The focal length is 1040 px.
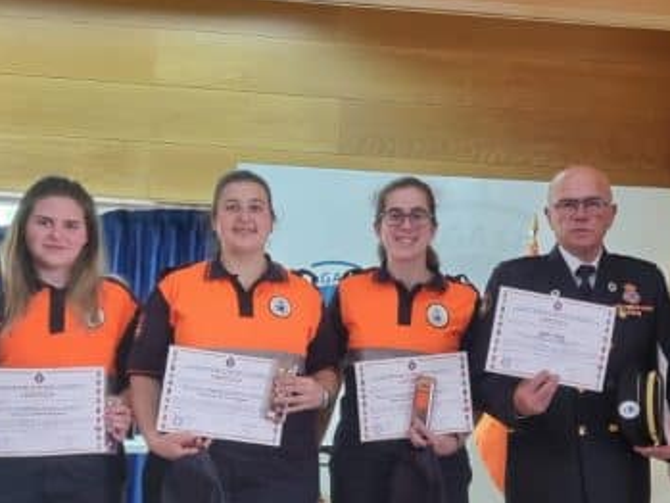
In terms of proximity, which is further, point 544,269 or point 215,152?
point 215,152

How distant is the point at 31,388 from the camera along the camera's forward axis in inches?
96.4

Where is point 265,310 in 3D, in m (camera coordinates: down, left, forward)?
(0.15, 0.17, 2.59)

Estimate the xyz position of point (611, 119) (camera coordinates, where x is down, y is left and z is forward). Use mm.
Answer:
(-869, -1832, 6870)

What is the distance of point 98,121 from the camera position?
22.3ft

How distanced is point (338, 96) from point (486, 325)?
14.4 ft

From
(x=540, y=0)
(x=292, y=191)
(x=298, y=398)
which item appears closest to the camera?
(x=298, y=398)

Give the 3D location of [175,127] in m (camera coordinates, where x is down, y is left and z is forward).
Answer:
(-0.77, 1.00, 6.81)

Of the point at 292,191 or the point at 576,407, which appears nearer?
the point at 576,407

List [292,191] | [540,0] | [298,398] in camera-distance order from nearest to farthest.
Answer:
[298,398]
[540,0]
[292,191]

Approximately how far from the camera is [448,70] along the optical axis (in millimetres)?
6881

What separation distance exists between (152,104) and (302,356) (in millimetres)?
4483

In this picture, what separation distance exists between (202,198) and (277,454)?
4.41 meters

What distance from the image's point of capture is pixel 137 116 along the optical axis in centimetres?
680

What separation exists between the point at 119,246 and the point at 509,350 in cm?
470

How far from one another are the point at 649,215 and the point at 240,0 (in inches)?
115

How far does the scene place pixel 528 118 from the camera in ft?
22.4

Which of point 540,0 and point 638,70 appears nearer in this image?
point 540,0

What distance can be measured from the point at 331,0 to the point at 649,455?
206 cm

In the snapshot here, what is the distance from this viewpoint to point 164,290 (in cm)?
261

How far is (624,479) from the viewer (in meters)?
2.49

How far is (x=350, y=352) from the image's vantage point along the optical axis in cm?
269

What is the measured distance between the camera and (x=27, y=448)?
2440 mm
